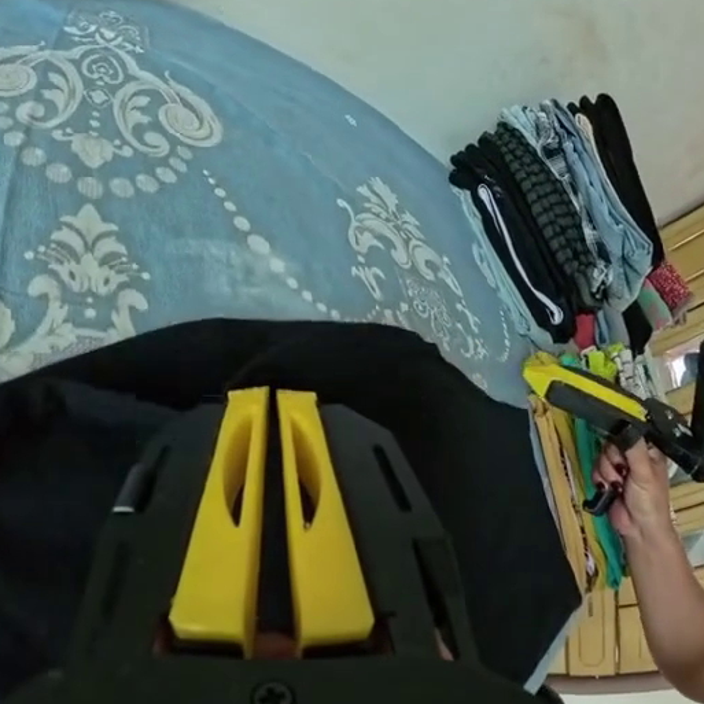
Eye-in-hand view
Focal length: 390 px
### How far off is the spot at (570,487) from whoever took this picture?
approximately 702 mm

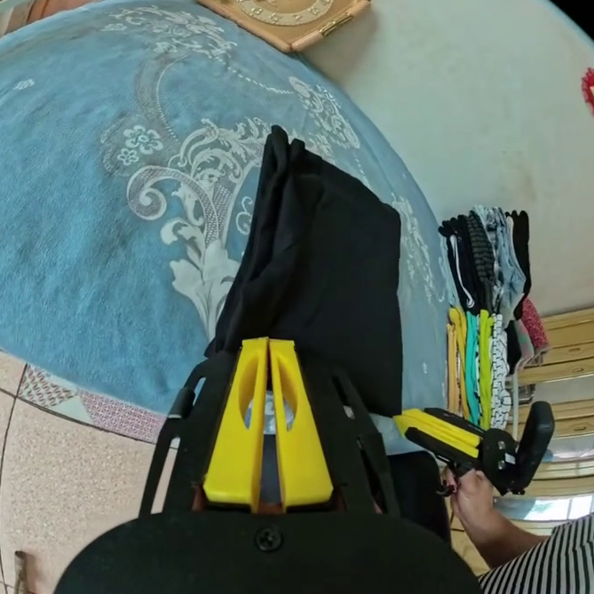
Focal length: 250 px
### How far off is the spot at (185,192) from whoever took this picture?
approximately 261 mm

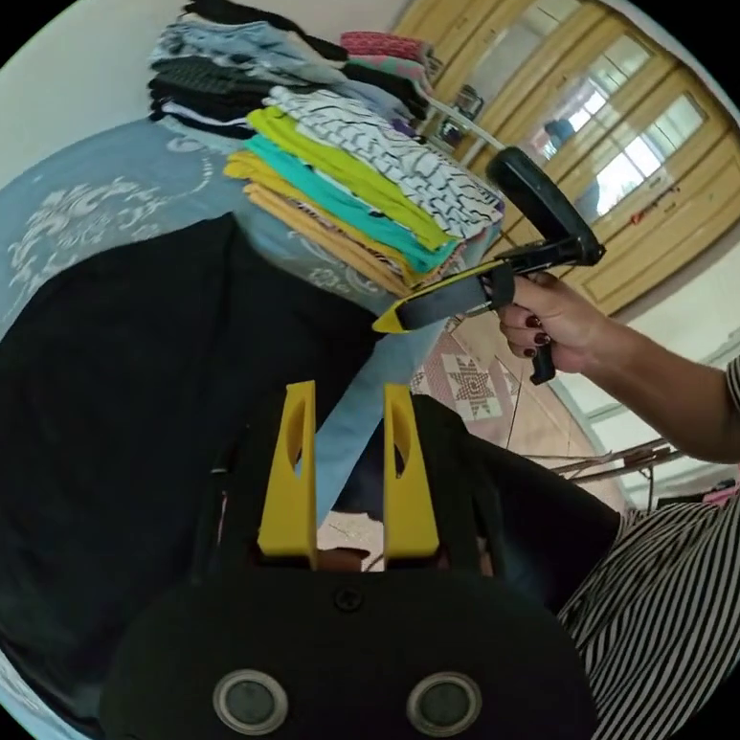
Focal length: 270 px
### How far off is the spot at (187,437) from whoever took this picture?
approximately 254 mm

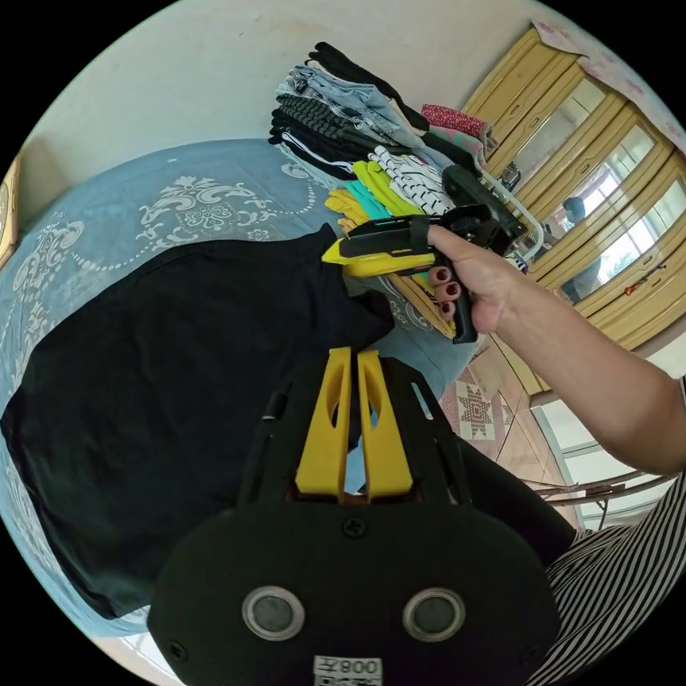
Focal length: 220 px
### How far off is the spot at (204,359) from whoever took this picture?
approximately 304 mm

